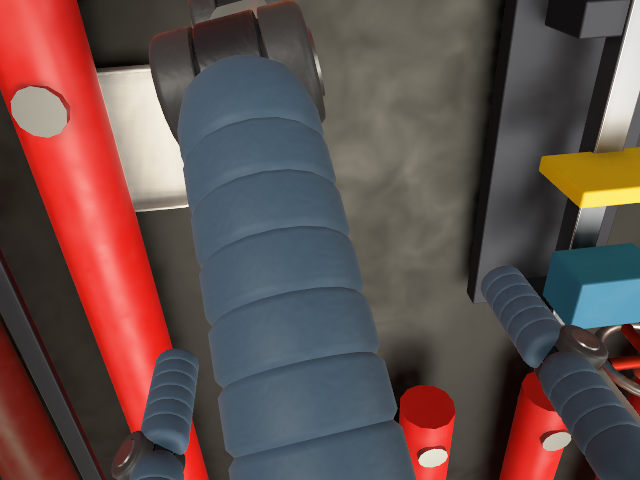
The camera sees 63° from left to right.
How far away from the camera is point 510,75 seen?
44.1cm

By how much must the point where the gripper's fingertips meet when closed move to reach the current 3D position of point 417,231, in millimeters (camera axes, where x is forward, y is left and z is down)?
(383, -106, -10)

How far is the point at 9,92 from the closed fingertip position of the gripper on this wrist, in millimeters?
294

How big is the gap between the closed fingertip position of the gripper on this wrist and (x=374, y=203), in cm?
36.5

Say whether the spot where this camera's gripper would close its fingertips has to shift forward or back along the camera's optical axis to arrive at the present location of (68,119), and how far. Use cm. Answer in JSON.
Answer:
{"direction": "forward", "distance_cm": 18.7}

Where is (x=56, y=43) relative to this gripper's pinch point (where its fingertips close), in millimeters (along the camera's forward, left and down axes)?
(168, 172, -131)

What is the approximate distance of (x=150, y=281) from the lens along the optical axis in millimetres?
477

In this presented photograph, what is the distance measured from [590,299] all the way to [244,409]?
0.447 meters

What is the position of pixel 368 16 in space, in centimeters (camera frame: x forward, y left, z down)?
(43.7, -4.1, -18.7)

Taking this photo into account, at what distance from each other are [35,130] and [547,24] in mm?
393

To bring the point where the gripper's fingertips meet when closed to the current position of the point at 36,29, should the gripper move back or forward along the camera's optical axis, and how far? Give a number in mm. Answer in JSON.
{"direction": "forward", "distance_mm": 157}

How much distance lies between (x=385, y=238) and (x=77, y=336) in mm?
359

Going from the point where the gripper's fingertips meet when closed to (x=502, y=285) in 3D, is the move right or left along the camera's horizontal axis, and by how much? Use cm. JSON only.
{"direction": "right", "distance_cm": 6.5}

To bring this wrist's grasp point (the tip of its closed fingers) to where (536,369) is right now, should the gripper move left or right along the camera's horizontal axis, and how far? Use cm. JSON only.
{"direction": "right", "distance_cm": 7.0}

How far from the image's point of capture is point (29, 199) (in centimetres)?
49.0

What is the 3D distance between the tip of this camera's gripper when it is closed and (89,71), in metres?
0.282

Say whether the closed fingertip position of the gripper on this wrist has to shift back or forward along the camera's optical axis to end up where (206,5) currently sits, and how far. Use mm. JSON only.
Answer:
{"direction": "back", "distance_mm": 83}

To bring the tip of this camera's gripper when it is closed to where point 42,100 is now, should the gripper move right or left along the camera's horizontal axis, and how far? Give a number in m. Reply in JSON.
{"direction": "left", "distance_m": 0.185}

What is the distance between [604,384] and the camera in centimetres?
14.3

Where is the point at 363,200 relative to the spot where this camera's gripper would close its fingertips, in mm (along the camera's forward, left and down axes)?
(355, -46, -42)
